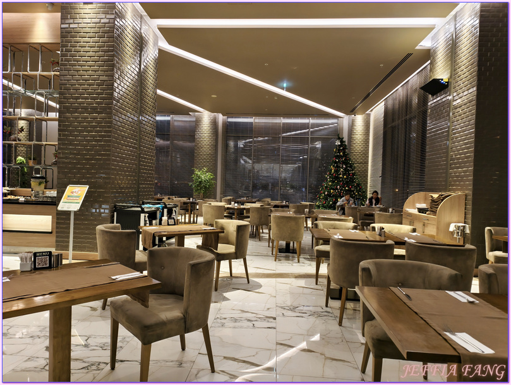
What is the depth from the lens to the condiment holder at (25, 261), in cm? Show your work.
Edges: (26, 252), (26, 271)
Real span across the line of sight ≈ 11.4 cm
Span in pixels = 271 - 252 = 19 px
Focal length ≈ 340 px
Depth = focal length × real span / span in pixels = 340 × 11.4 / 19 = 204.0 cm
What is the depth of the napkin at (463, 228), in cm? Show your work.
Edges: (449, 226), (469, 229)
Real span across the line of sight ≈ 29.0 cm
Span in pixels = √((469 - 449)² + (229 - 226)²) = 20 px
Depth = focal length × real span / span in pixels = 340 × 29.0 / 20 = 493.0 cm
